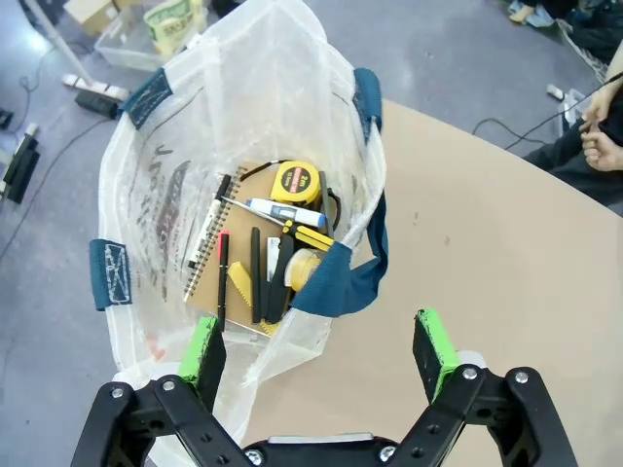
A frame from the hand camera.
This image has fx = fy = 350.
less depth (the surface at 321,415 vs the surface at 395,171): The surface at 321,415.
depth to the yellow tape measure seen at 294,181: 17.6 inches.
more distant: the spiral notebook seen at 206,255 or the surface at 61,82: The surface at 61,82.
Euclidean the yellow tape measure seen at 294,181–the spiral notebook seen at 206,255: 6.0 inches.
